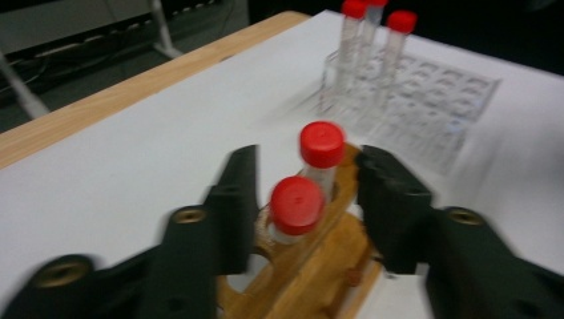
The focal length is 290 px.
Prompt: Can I get the width of the red-capped tube at [297, 212]?
Response: 0.7 inches

Prompt: What's the z-distance of the red-capped tube at [297, 212] from the camera?
a: 1.9 inches b: 0.9 inches c: 4.1 inches d: 8.8 inches
Response: c

